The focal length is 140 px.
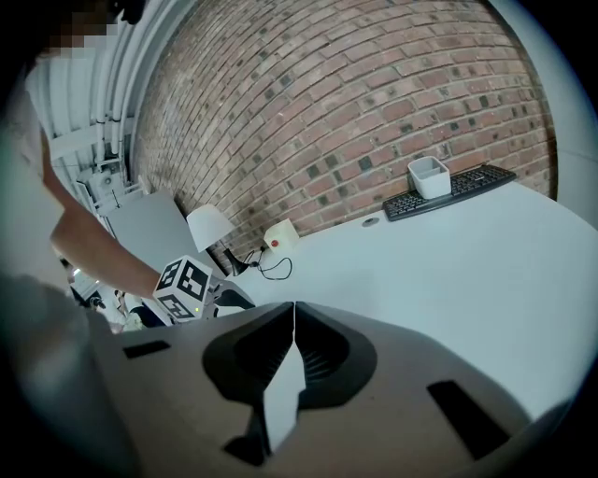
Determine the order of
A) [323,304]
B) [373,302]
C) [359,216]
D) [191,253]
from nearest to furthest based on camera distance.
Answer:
[373,302] < [323,304] < [359,216] < [191,253]

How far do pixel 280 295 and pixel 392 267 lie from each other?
0.266 meters

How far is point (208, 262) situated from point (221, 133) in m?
0.902

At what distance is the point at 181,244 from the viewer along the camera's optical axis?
33.75 inches

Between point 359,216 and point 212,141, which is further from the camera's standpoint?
point 212,141

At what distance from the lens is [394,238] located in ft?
0.971

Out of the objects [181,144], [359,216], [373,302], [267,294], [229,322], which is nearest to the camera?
[229,322]

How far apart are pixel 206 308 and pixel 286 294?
0.618 feet

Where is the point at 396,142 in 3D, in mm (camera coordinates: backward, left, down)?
(-348, -320, -293)

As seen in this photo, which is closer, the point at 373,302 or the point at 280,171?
the point at 373,302

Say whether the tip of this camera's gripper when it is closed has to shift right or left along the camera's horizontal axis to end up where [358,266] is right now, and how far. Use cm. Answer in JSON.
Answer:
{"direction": "right", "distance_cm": 14.2}

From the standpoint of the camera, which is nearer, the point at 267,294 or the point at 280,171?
the point at 267,294

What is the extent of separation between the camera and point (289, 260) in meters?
0.510

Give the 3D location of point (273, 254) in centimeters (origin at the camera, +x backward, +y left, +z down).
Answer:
(-65.4, 10.9, 9.7)

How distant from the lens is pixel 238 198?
70.3 centimetres

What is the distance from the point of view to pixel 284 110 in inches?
16.51

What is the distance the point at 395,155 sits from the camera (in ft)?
1.211

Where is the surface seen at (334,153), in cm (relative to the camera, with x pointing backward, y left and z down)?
(-44.2, -13.4, -27.9)

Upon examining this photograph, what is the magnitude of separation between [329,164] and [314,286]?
408mm

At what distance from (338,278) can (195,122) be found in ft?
3.283

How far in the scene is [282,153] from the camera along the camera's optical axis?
0.508m

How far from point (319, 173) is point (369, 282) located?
414 mm

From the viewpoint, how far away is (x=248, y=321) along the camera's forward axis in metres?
0.067

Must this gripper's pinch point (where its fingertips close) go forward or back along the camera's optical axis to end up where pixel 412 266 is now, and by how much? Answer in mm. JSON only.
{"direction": "forward", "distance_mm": 98}

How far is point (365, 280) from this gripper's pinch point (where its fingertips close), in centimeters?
19.9

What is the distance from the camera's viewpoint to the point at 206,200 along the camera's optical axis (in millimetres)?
818

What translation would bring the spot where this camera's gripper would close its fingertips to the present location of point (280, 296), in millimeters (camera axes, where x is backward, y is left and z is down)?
(-234, 33, 107)
